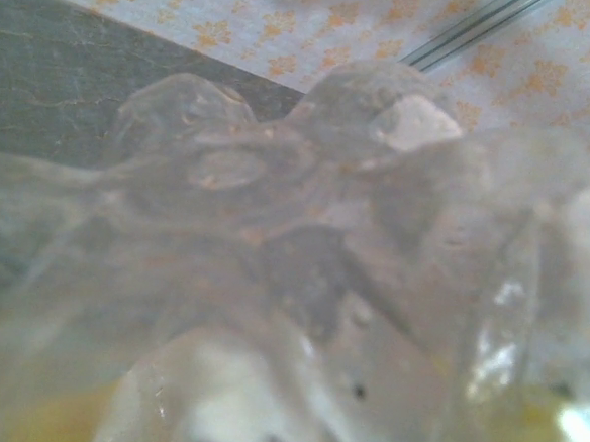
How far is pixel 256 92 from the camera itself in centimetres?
62.7

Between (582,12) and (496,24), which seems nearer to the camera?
(582,12)

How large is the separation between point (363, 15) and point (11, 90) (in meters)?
0.462

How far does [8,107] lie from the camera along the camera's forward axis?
33.7cm

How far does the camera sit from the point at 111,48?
0.441m

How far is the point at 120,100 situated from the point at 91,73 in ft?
0.125

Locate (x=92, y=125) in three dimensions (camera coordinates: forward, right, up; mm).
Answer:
(392, -204, 96)

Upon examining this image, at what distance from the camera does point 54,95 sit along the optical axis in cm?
37.1

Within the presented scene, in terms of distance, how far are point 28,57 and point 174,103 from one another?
0.169m

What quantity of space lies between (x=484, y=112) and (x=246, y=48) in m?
0.398

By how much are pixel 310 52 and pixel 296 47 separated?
3.1cm

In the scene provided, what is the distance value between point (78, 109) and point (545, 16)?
0.661 metres

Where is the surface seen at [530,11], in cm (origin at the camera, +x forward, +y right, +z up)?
(61.6, 36.1, 32.1)

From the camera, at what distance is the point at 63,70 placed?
1.272 ft

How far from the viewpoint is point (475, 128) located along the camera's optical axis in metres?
0.667

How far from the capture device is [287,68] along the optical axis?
653 mm

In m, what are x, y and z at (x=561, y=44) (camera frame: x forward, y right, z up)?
(0.593, 0.392, 0.259)

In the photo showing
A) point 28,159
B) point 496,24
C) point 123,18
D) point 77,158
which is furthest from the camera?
point 496,24

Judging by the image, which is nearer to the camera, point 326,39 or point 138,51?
point 138,51

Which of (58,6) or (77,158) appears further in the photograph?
(58,6)

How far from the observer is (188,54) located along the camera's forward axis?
535 millimetres

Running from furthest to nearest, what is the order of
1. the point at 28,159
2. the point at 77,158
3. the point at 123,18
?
the point at 123,18
the point at 77,158
the point at 28,159

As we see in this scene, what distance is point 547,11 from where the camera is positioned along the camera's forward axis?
0.604 m
